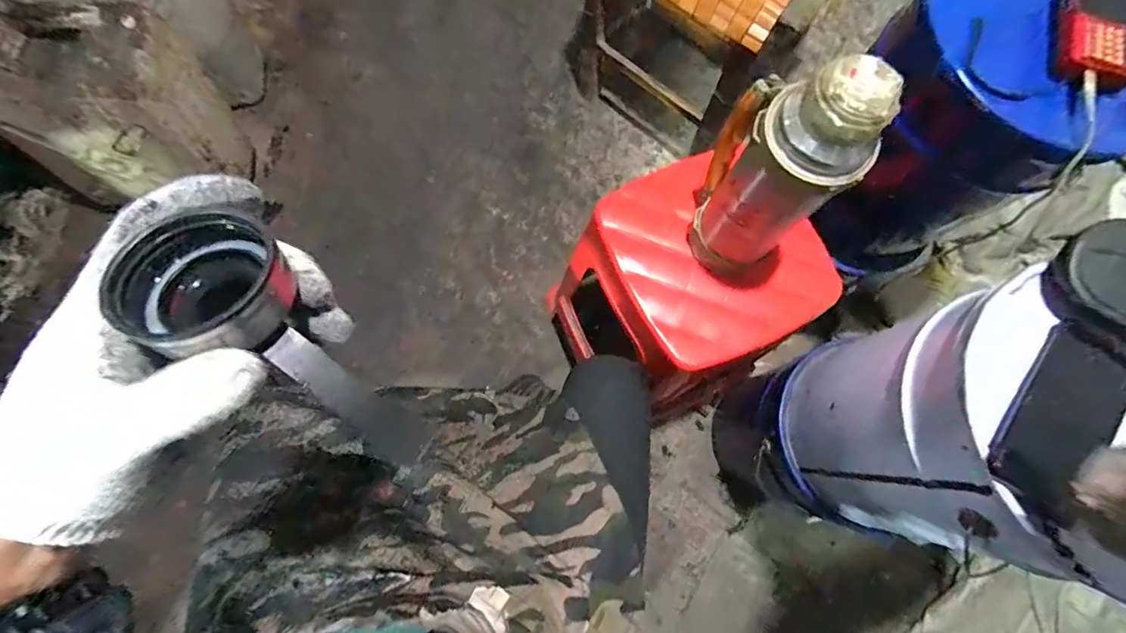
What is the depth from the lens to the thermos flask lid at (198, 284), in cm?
20.2
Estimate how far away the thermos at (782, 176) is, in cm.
56.4
